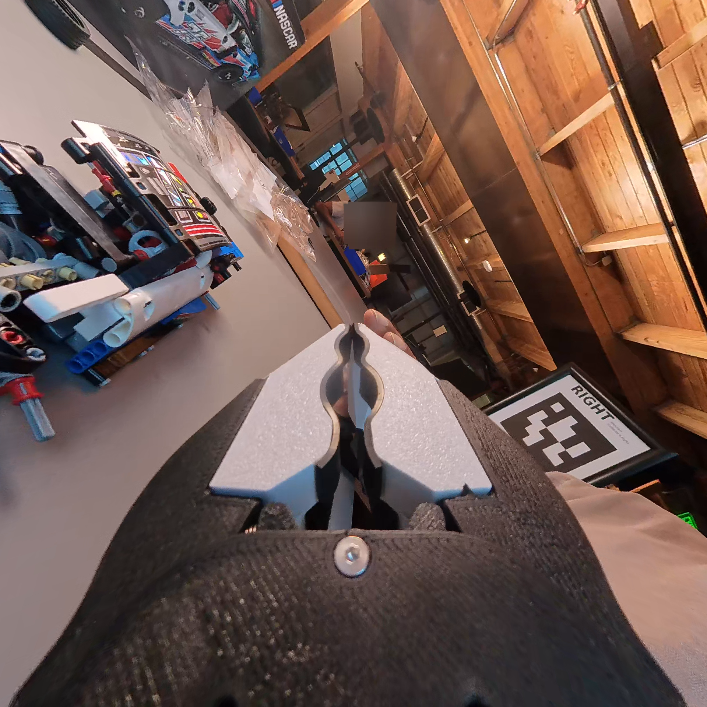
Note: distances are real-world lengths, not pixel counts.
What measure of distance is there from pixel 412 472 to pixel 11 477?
136 millimetres

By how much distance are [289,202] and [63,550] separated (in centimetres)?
65.9

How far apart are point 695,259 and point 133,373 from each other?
352.2 centimetres

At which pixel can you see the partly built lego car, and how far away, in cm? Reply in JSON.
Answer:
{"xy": [115, 248], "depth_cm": 12.9}

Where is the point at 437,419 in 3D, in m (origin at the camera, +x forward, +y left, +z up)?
(0.082, -0.023, -0.018)

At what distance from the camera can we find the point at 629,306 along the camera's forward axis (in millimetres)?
3775

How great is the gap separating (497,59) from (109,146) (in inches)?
181.58

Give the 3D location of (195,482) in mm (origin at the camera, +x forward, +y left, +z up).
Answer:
(65, 35, -29)

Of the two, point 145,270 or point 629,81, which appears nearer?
point 145,270

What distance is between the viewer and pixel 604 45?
6.856 feet

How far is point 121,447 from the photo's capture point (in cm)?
13.9

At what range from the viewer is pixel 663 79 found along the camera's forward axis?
222.5 centimetres

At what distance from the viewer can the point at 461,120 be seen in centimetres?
356.7

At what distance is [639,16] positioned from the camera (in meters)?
2.138

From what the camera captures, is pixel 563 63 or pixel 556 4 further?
pixel 563 63

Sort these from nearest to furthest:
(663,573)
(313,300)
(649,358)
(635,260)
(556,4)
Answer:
(663,573) < (313,300) < (556,4) < (635,260) < (649,358)

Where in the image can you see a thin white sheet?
(355, 394)

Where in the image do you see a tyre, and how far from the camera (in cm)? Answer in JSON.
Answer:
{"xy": [61, 23], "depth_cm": 28.3}

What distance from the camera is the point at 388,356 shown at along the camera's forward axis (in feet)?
0.354

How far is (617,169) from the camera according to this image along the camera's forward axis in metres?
2.963
